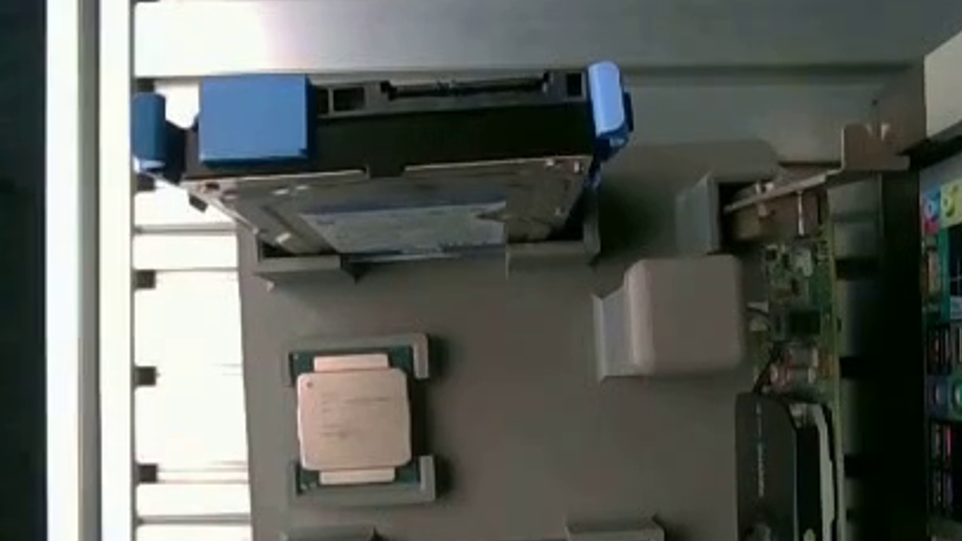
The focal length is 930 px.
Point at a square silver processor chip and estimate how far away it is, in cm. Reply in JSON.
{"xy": [355, 409], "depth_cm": 35.8}
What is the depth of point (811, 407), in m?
0.30
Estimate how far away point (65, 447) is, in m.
0.38
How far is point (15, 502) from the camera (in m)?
1.24
